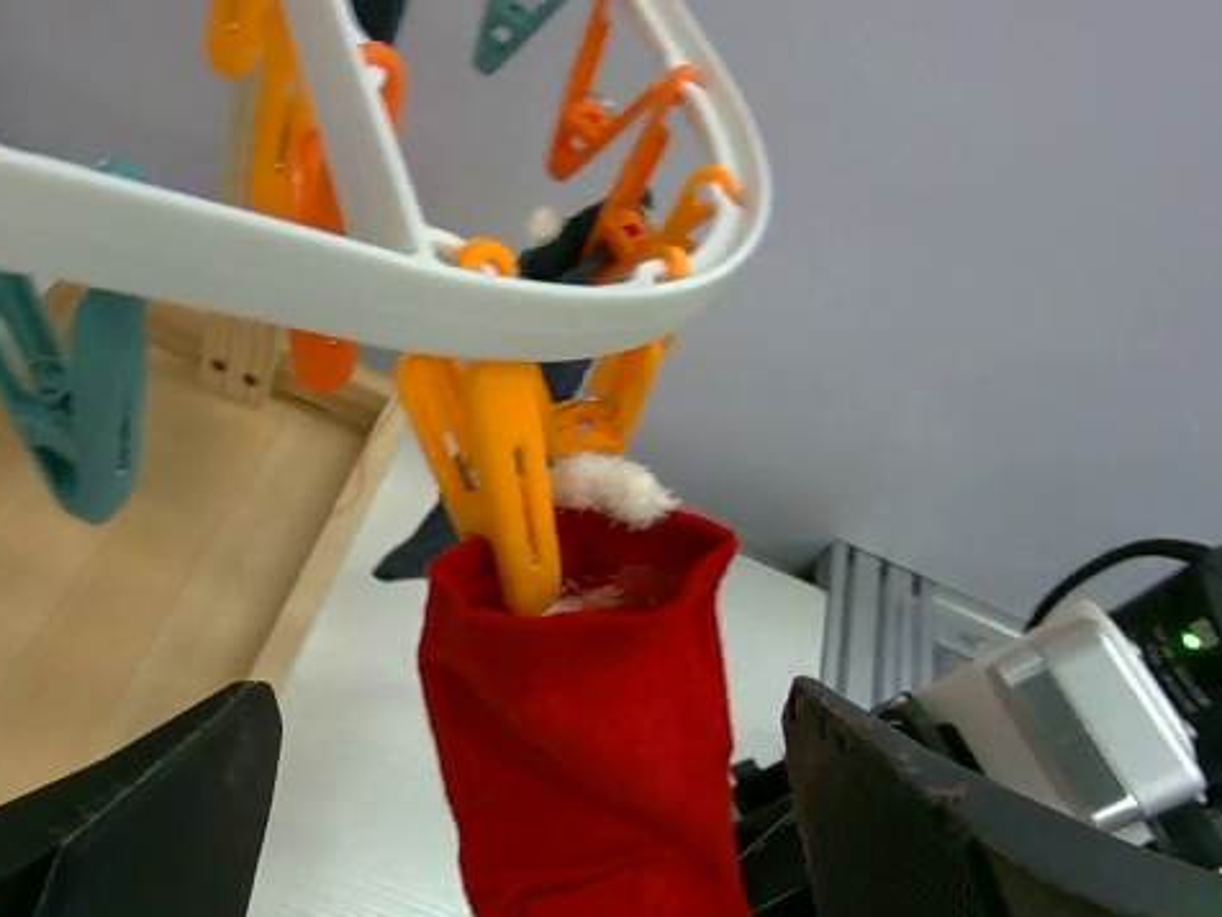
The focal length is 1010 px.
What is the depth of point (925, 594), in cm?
80.6
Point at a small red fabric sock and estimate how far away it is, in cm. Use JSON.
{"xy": [578, 723], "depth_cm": 22.1}
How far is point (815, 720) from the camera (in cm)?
12.9
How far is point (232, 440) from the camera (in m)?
0.67
